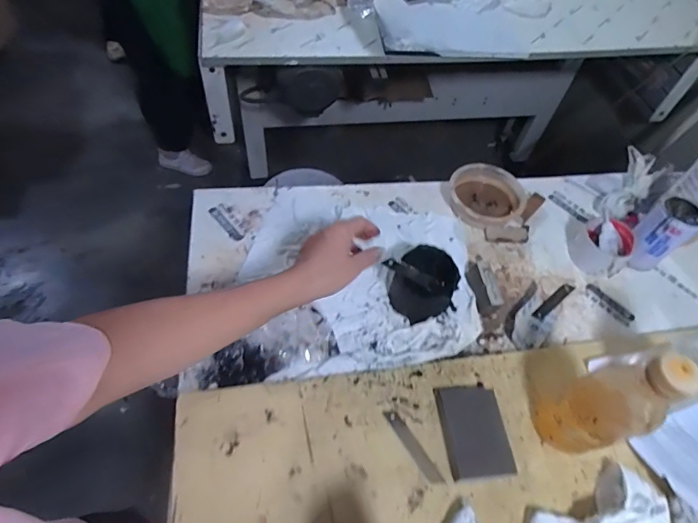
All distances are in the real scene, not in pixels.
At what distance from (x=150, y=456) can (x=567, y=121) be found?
1.88 m

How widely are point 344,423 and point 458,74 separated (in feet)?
4.37

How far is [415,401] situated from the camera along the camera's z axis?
0.56 meters

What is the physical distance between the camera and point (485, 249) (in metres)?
0.73

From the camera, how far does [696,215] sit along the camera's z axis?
629 mm

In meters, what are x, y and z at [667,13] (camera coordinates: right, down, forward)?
(0.846, -0.660, 1.172)

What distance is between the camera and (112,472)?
1.26m

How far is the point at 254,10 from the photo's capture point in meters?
1.08

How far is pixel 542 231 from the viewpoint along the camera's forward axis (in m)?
0.75

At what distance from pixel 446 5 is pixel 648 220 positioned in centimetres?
77.8

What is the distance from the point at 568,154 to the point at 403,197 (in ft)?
4.09

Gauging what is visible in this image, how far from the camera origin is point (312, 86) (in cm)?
115.3

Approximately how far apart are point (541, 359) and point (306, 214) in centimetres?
41.9

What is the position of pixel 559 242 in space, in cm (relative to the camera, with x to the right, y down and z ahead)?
(35.6, -3.2, 74.7)

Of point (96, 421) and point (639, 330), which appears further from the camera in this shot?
point (96, 421)

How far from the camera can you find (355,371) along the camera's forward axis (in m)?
0.57

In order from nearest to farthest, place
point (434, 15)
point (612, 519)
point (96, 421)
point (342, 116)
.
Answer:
point (612, 519), point (434, 15), point (96, 421), point (342, 116)

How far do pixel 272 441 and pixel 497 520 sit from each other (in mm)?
270

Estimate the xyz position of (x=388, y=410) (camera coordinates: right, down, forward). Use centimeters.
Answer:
(4.9, 18.6, 55.2)

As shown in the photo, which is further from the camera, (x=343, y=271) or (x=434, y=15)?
(x=434, y=15)

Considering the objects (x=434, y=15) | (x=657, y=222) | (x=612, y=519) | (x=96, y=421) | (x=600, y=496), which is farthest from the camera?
(x=96, y=421)

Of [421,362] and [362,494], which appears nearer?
[362,494]

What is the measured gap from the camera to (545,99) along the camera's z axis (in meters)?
1.71
